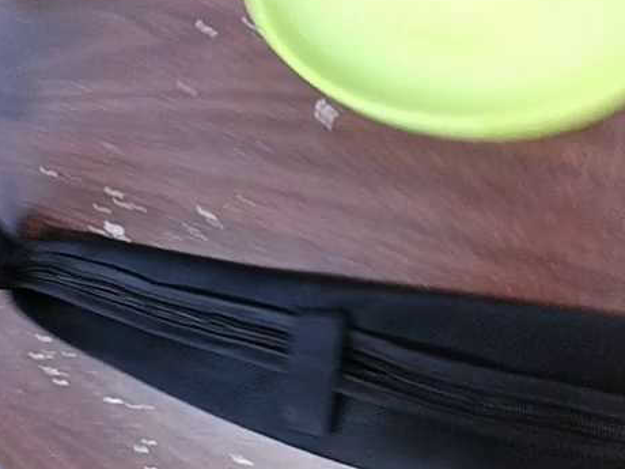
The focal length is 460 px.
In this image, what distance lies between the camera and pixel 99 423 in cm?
18.6

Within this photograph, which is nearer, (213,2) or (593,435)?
(593,435)

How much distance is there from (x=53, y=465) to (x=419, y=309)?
0.213 meters

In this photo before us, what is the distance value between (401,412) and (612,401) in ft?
0.210

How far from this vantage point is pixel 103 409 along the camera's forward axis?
185 millimetres

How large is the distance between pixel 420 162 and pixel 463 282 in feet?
0.124

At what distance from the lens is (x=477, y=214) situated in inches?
5.05

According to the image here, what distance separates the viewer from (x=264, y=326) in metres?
0.151

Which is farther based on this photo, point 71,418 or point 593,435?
point 71,418

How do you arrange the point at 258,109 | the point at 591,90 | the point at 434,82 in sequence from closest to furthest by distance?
the point at 591,90 < the point at 434,82 < the point at 258,109

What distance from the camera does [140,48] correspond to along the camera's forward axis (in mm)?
185

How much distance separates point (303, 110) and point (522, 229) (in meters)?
0.080

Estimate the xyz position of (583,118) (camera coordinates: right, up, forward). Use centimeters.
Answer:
(6.9, 3.0, 10.1)

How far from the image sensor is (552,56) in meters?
0.112

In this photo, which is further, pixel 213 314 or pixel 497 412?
pixel 213 314

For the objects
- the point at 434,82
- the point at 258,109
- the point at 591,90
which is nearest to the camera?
the point at 591,90

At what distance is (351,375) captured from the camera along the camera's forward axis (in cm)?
13.8

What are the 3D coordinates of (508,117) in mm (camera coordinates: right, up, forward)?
(50, 30, 108)

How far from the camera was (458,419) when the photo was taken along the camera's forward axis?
0.124 m

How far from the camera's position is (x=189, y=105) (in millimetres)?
171

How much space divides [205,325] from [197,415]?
37 mm

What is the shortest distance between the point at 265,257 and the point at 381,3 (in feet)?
0.307

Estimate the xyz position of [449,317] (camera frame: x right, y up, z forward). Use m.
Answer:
(0.040, -0.024, 0.129)
